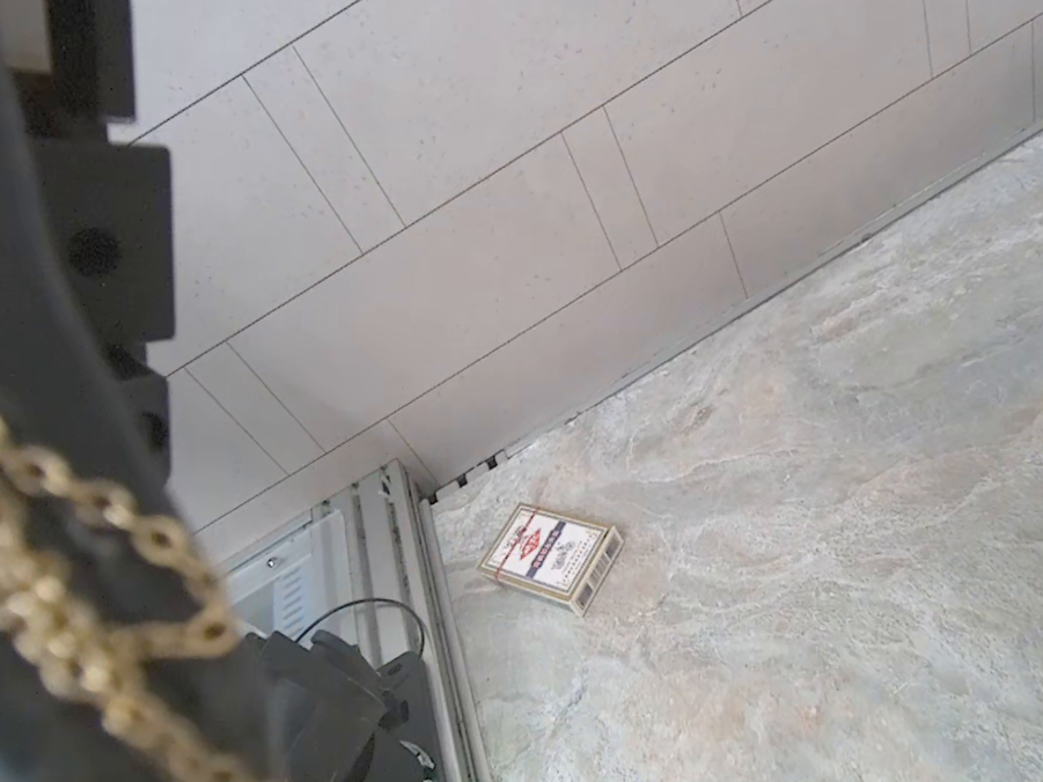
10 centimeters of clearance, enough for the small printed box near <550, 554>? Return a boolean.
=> true
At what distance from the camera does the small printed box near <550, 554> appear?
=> 54.9 centimeters
